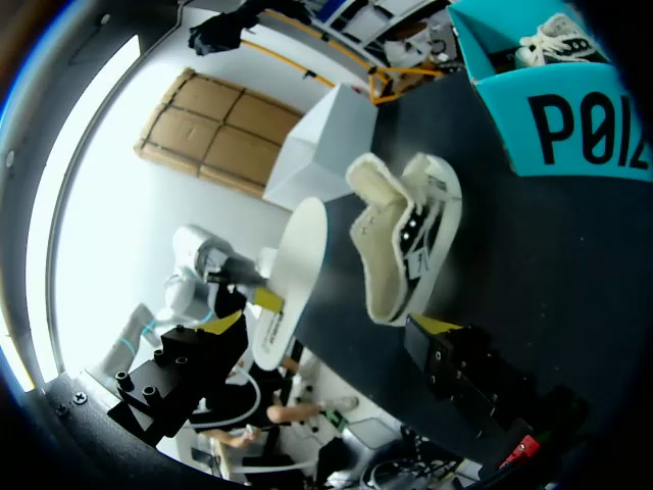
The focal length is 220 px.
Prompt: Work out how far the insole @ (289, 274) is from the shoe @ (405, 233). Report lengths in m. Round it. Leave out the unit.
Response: 0.15

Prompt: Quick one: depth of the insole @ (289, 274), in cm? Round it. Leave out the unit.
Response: 28

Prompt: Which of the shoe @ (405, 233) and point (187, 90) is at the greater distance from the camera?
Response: point (187, 90)

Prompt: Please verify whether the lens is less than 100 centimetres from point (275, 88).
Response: no

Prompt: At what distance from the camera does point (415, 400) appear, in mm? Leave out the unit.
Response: 215

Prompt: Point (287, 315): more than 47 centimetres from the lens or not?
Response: no

